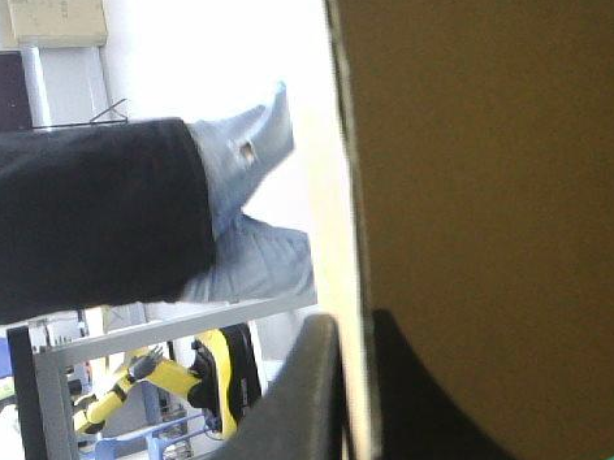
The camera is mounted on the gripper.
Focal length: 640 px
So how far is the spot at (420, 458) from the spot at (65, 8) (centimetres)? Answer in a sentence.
The segment joining the spot at (420, 458) and the spot at (65, 8) has a length of 479.1 cm.
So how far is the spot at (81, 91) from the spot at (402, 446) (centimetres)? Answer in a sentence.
The segment joining the spot at (81, 91) and the spot at (402, 446) has a length of 484.6 cm.
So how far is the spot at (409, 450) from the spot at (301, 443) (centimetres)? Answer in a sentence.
The segment joining the spot at (409, 450) and the spot at (301, 443) has a length of 1.2 cm.
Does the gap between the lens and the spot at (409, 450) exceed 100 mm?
no
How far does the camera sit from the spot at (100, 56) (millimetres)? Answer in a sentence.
Along the camera's viewing axis, the spot at (100, 56) is 4590 mm out.
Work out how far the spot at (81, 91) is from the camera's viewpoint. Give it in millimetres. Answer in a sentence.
The spot at (81, 91) has a depth from the camera of 4549 mm.
